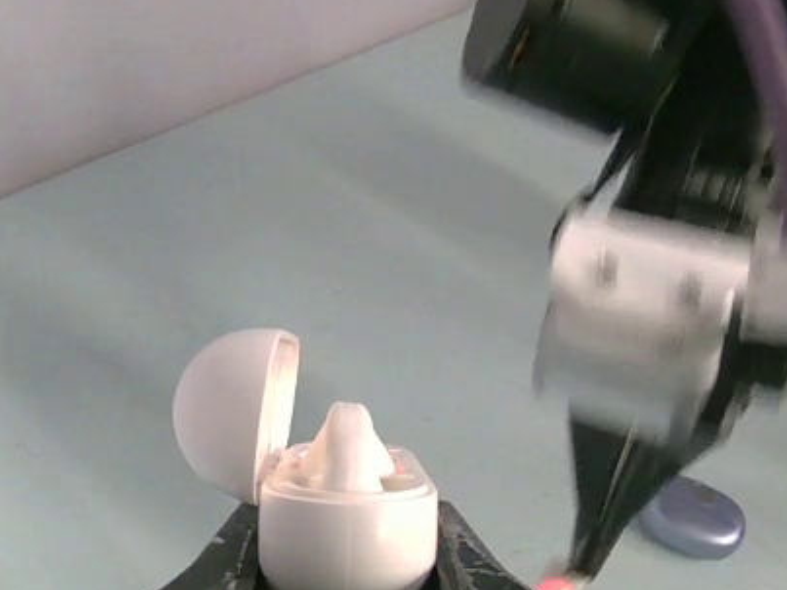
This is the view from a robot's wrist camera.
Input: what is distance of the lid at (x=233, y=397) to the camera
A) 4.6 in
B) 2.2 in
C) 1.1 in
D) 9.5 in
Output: A) 4.6 in
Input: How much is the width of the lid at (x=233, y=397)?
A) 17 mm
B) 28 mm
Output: A) 17 mm
